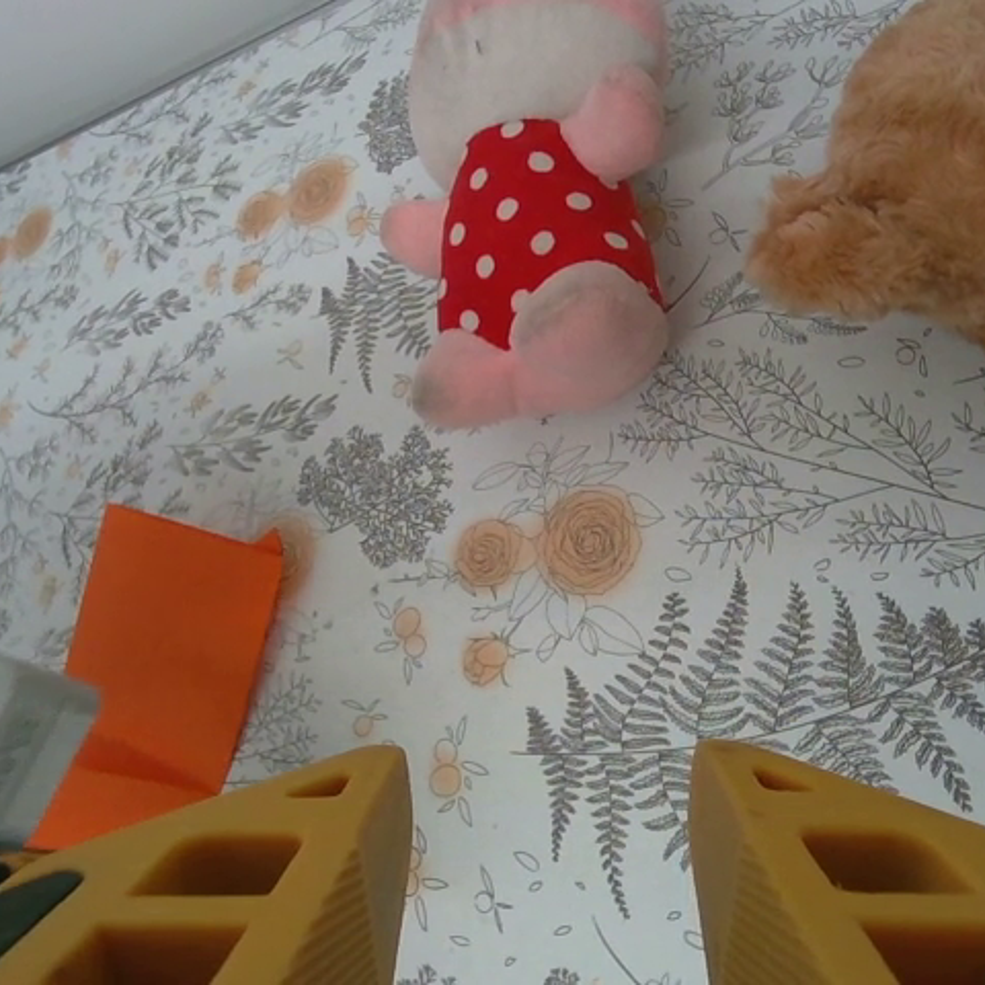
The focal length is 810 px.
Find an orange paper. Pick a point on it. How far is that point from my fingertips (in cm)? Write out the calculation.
Where the fingertips would meet: at (550, 785), depth: about 9.4 cm
Orange paper: at (177, 610), depth: about 33.6 cm
Ahead = object depth - fingertip depth = 33.6 - 9.4 = 24.2 cm
Right of the fingertips: about -15.4 cm
Down from the fingertips: about 1.6 cm
Straight-line distance = sqrt(ahead^2 + right^2 + down^2) = sqrt(24.2^2 + (-15.4)^2 + 1.6^2) = 28.7 cm
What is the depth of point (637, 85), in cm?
24.9
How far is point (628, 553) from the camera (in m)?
0.281
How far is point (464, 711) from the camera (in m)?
0.292
